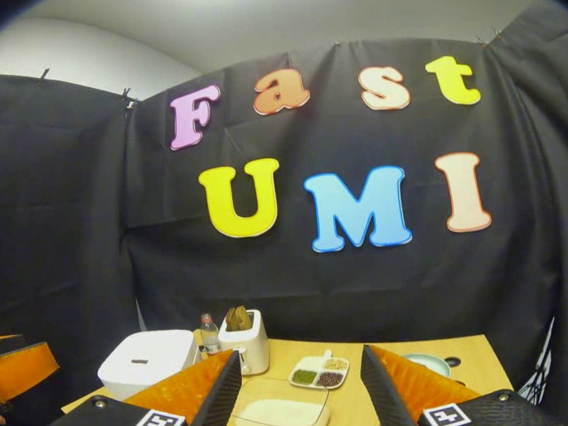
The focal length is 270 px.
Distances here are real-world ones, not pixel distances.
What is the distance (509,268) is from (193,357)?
3.344 ft

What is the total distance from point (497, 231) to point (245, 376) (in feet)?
3.168

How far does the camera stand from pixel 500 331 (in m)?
0.597

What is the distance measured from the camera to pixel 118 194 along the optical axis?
1.058 meters

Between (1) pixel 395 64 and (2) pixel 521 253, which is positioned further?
(1) pixel 395 64

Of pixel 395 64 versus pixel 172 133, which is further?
pixel 172 133

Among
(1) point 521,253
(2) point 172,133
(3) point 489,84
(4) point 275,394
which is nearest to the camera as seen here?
(4) point 275,394

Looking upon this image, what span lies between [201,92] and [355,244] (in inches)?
39.39

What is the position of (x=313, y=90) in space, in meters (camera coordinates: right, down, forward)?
(0.108, -0.542, 0.930)

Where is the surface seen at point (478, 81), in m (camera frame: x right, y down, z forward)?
(0.760, -0.643, 0.732)

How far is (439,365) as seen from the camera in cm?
49.0

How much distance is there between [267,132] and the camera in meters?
0.964

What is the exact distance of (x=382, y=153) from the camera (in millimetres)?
845

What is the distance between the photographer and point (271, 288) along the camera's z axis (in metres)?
0.935

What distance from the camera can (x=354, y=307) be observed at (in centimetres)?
84.9

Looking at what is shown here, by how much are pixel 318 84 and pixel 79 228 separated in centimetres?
122.3

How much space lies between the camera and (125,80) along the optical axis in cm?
196.8
